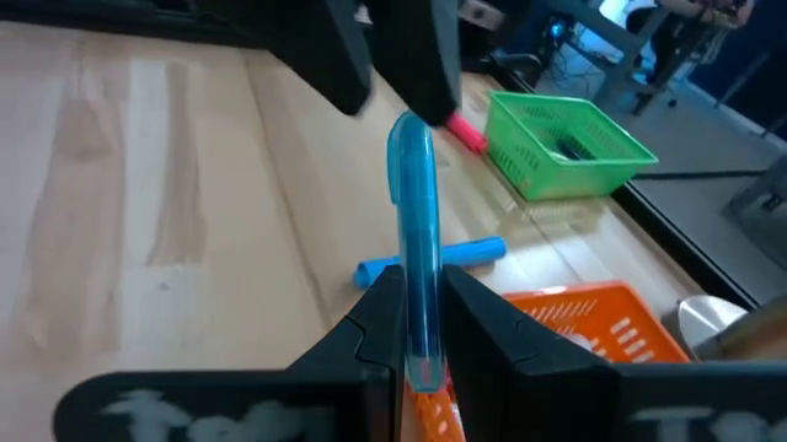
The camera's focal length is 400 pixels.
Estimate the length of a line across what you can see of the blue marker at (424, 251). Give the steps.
True span ≈ 1.1 cm
Edges: (400, 253), (439, 250)
Apparent span = √((439 − 400)² + (253 − 250)²) = 39 px
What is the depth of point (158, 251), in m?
0.23
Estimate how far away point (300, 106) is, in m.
0.38
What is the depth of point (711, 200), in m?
2.54
